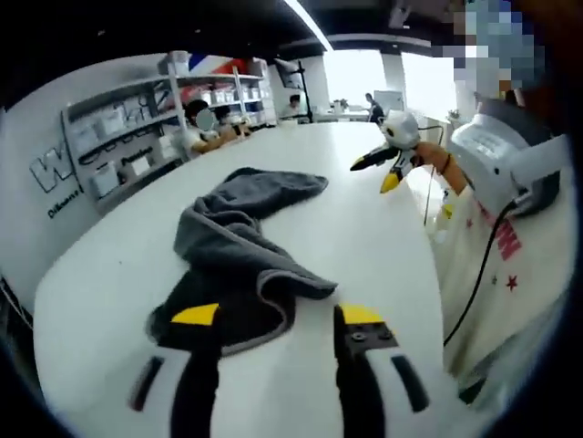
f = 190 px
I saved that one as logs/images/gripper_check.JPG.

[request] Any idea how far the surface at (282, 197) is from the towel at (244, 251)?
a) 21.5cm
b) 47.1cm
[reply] a
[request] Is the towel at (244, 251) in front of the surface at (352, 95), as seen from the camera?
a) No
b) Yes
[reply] b
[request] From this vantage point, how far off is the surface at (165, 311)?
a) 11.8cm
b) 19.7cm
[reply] b
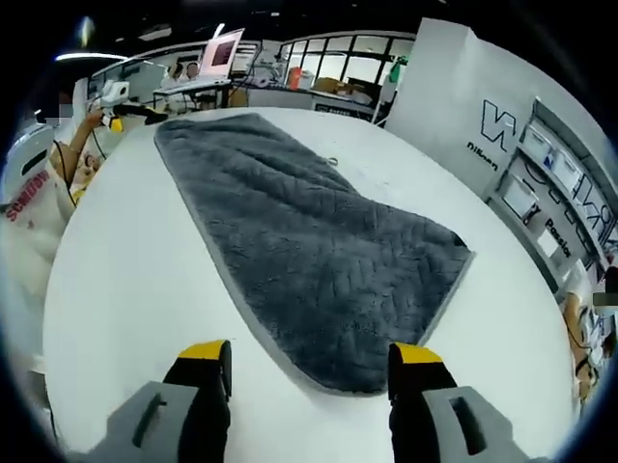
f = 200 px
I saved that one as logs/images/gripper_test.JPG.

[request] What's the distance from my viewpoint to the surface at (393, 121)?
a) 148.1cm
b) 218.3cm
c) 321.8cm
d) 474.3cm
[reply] b
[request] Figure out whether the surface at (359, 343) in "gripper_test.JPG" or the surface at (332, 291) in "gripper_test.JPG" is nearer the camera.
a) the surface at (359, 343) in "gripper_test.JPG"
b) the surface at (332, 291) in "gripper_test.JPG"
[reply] a
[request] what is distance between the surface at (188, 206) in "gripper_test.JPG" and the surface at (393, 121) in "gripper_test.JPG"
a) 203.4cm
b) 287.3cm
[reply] b
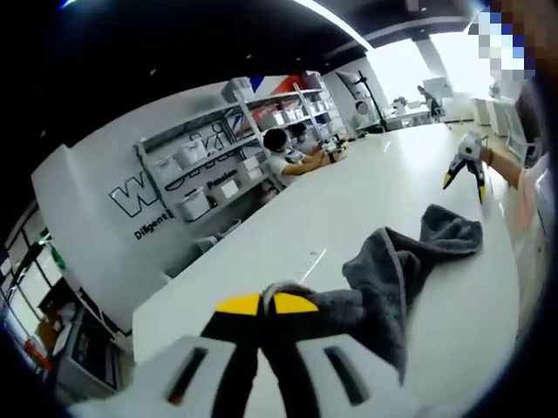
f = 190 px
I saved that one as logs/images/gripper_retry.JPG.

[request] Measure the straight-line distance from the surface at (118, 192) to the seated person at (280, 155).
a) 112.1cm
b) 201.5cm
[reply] b
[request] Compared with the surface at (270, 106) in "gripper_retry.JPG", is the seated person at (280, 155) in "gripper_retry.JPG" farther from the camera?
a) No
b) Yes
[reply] a
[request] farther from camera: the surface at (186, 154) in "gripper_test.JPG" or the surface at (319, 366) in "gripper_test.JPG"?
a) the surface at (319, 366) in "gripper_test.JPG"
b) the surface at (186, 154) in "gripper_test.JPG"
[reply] b
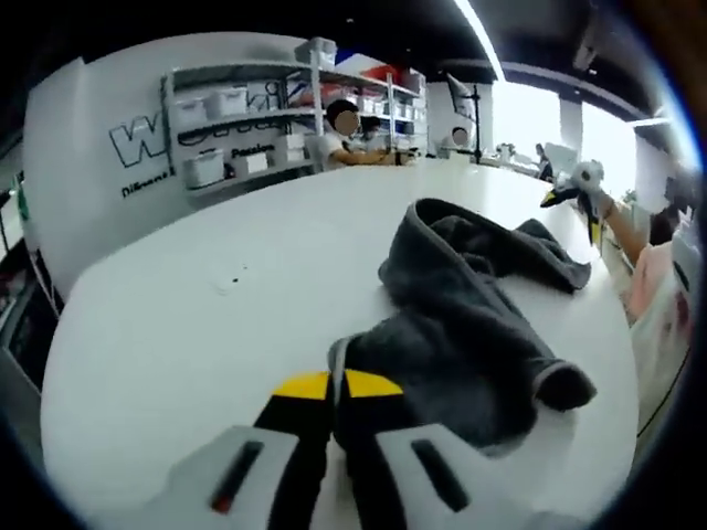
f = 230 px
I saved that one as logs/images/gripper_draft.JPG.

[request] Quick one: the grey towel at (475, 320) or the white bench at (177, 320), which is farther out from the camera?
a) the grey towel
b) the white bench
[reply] b
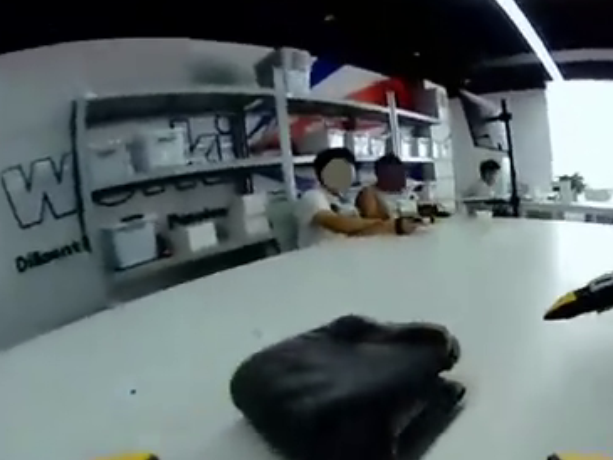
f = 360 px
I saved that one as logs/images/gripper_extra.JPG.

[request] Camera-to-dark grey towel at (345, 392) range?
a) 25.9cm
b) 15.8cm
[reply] a
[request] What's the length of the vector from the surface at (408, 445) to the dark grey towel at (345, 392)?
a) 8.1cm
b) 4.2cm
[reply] a
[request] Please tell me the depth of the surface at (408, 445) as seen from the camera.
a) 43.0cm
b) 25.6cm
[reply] b
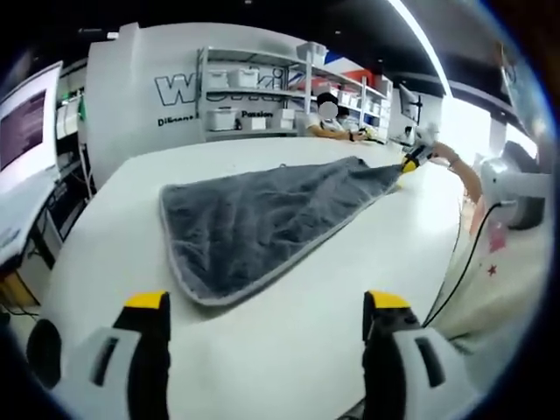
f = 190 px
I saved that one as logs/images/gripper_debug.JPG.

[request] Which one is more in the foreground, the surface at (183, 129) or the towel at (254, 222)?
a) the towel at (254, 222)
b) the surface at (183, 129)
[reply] a
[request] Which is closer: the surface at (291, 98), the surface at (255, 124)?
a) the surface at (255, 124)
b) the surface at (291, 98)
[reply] a
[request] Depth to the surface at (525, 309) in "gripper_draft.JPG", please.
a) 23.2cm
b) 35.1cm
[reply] a
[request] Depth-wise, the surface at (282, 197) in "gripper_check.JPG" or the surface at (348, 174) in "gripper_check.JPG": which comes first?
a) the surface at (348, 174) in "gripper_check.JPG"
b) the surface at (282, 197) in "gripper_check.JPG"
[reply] b
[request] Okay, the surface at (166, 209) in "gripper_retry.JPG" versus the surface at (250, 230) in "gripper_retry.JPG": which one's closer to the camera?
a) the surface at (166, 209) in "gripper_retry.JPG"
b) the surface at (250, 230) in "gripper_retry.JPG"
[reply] b
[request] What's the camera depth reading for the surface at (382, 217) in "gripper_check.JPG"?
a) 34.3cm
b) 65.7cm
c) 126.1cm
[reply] a
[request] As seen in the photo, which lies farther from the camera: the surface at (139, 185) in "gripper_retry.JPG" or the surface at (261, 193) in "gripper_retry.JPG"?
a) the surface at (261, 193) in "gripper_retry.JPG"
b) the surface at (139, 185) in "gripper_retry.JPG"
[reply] a
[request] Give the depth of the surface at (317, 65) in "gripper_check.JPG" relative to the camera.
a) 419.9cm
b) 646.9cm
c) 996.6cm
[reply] a
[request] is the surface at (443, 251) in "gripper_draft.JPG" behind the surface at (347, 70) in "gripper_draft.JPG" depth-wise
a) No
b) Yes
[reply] a
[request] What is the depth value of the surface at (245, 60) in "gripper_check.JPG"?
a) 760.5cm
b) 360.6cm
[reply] b
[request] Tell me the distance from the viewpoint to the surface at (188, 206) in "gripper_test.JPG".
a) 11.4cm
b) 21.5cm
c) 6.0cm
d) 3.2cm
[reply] b
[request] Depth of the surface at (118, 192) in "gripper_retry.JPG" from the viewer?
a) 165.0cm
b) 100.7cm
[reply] a
